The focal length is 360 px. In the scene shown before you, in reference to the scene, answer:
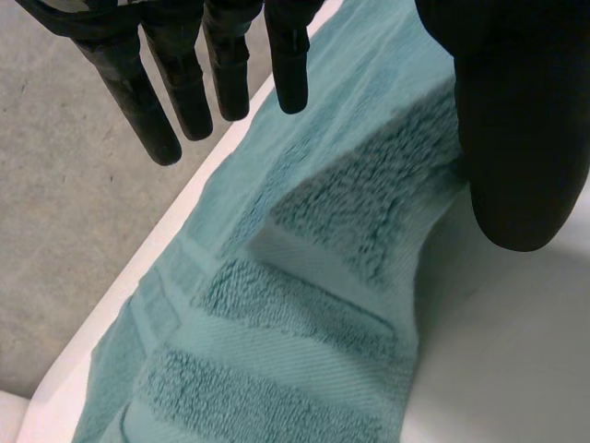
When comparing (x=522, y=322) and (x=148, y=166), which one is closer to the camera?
(x=522, y=322)

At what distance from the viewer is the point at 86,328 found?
0.550 metres

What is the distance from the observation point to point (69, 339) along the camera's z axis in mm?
586

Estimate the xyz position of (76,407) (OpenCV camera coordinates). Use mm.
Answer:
(-220, 183, 358)

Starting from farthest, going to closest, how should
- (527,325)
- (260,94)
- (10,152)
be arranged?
1. (260,94)
2. (10,152)
3. (527,325)

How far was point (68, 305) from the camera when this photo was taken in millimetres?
579

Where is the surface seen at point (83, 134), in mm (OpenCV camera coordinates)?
(-325, -138, 549)

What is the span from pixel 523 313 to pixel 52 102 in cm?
62.5

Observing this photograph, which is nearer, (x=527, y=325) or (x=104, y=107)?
(x=527, y=325)

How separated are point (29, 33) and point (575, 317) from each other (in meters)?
0.672

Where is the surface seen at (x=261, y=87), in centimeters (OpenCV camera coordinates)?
(-6.2, -24.8, 65.3)

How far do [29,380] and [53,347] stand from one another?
0.194 ft

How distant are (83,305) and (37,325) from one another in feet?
0.224

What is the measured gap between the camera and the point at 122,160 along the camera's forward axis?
22.79 inches

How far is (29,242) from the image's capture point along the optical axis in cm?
54.1

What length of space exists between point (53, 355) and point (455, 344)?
64.7 cm

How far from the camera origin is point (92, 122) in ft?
1.809

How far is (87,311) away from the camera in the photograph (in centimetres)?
59.1

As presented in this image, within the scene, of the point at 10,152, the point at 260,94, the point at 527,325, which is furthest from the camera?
the point at 260,94

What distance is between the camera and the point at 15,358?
559 mm

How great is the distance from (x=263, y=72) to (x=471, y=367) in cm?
62.4

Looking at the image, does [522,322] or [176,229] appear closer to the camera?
[522,322]

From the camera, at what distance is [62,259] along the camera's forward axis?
1.850 ft
